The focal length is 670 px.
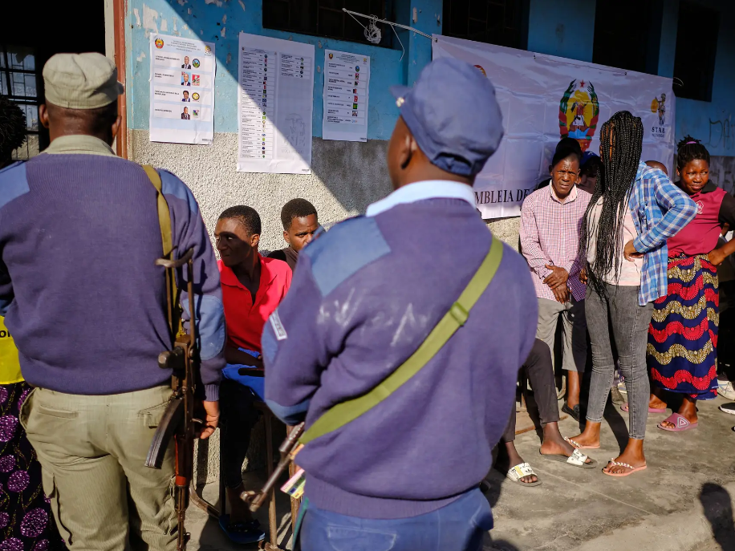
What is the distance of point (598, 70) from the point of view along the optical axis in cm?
581

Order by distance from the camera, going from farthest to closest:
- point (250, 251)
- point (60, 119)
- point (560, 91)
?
1. point (560, 91)
2. point (250, 251)
3. point (60, 119)

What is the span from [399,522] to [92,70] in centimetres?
150

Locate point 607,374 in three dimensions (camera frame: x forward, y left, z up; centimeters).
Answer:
(424, -150, -62)

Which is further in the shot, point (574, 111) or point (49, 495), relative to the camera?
point (574, 111)

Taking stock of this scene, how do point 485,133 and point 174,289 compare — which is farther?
point 174,289

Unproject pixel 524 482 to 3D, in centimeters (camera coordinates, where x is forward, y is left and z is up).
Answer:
(393, -91, -121)

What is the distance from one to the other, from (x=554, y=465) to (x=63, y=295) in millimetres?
3314

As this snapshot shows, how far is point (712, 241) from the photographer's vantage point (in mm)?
4901

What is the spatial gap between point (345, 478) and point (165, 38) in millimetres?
2772

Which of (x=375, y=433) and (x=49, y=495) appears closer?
(x=375, y=433)

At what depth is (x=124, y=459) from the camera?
2.03 m

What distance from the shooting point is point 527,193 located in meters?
5.44

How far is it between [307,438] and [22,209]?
1.04m

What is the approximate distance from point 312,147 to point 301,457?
9.49 feet

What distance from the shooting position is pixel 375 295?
1370 mm

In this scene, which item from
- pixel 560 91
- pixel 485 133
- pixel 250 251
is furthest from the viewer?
pixel 560 91

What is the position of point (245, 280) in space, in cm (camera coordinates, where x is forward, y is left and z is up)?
(336, 61, -2)

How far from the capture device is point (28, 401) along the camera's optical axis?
81.8 inches

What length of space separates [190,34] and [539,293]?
9.50ft

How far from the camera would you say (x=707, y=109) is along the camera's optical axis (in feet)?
23.7

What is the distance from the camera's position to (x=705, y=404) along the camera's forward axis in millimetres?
5569

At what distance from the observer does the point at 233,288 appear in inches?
132
